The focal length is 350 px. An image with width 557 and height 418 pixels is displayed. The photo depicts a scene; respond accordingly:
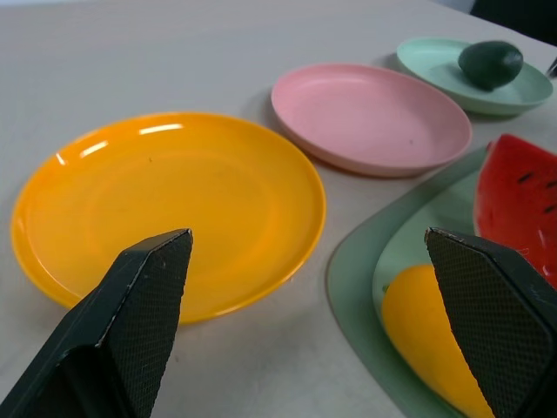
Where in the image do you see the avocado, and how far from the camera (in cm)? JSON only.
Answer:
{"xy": [490, 63], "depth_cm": 41.1}

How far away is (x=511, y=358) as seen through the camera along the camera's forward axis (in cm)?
6.6

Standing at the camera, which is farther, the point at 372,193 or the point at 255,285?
the point at 372,193

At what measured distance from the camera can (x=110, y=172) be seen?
0.26 m

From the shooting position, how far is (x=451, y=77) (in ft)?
1.45

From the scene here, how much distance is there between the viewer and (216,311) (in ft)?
0.59

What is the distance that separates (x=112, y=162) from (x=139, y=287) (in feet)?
0.75

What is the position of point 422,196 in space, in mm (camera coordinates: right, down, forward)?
(115, -11, 273)

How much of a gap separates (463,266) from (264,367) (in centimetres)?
12.3

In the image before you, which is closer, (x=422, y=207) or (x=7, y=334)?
(x=7, y=334)

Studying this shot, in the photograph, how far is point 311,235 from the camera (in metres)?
0.22

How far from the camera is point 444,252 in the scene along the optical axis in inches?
3.63

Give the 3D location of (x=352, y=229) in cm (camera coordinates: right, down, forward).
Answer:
(5.2, 1.3, 24.4)

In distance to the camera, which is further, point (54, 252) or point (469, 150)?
point (469, 150)

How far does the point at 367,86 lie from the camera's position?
0.40m

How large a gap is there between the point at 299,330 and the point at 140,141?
199 millimetres

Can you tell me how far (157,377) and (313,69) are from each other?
1.249ft

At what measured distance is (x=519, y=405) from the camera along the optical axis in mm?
64

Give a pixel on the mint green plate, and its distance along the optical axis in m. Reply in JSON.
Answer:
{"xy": [434, 64], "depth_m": 0.465}
